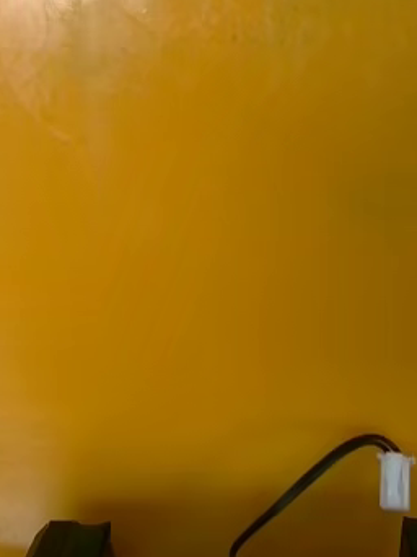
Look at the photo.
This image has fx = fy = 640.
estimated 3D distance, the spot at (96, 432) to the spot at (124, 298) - 23 millimetres
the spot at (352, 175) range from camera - 88 millimetres
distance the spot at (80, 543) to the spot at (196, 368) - 30 millimetres
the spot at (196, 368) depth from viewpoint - 99 millimetres
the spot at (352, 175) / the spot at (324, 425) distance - 40 millimetres
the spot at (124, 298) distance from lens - 96 millimetres
